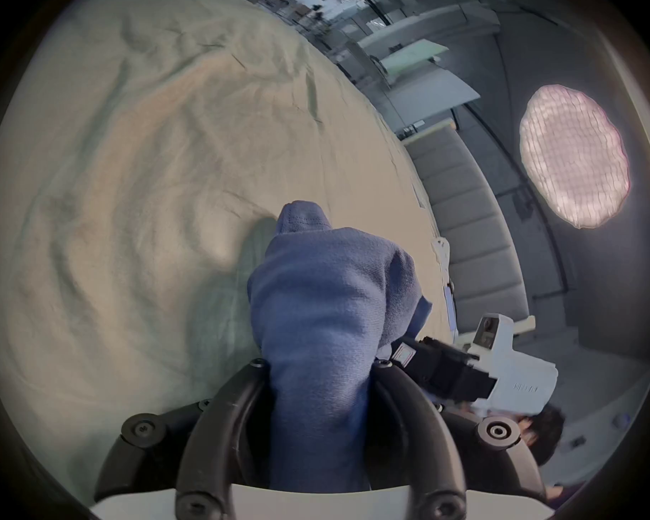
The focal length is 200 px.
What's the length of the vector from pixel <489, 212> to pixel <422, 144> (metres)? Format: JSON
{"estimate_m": 0.582}
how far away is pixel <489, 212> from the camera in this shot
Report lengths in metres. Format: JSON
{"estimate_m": 0.728}
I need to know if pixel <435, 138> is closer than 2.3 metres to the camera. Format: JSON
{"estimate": true}
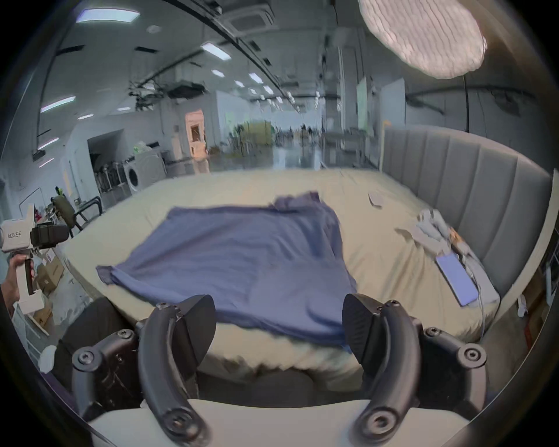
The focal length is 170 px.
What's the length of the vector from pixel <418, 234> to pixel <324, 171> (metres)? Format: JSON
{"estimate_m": 0.776}
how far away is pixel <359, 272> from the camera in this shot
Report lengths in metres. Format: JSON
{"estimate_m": 0.333}
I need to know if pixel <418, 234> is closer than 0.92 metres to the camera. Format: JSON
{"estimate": true}
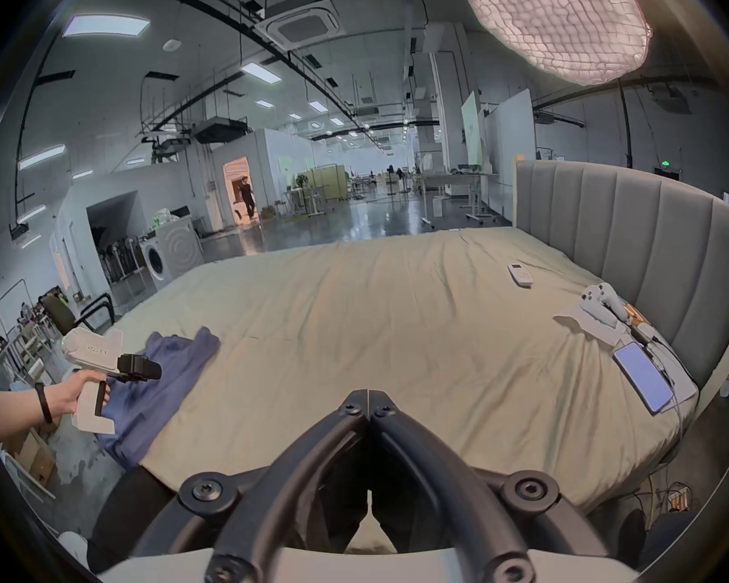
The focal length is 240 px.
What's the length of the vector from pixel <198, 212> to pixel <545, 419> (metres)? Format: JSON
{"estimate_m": 8.684}
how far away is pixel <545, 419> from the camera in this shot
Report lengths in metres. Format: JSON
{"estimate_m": 0.235}
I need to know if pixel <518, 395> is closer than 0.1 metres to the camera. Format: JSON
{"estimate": false}
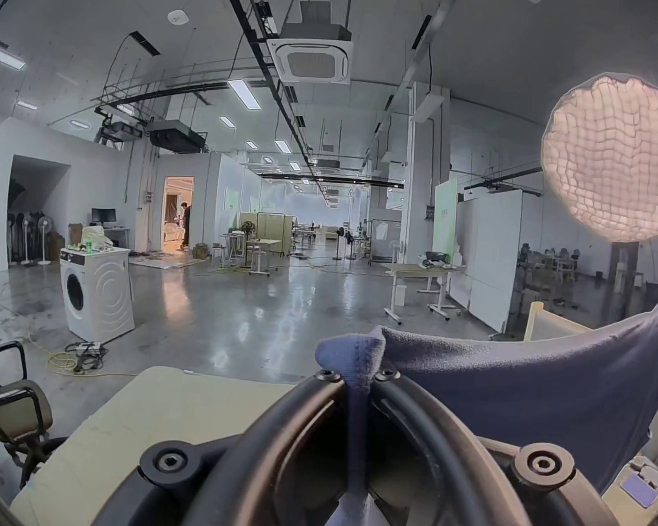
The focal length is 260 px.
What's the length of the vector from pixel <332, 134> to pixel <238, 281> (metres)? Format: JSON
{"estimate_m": 5.614}
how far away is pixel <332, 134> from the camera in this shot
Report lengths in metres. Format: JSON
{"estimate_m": 7.695}
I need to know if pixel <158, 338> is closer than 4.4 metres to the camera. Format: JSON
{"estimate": true}
